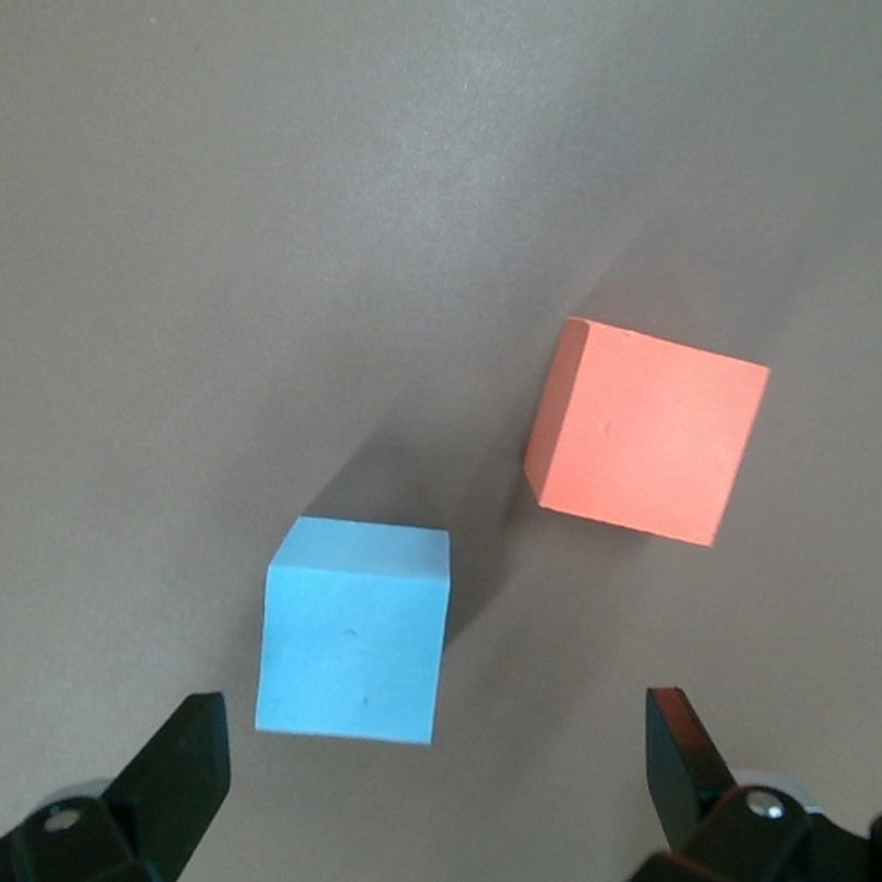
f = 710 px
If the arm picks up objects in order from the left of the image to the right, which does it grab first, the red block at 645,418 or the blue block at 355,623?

The blue block

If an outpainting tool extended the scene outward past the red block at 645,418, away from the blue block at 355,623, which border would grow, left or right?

Right

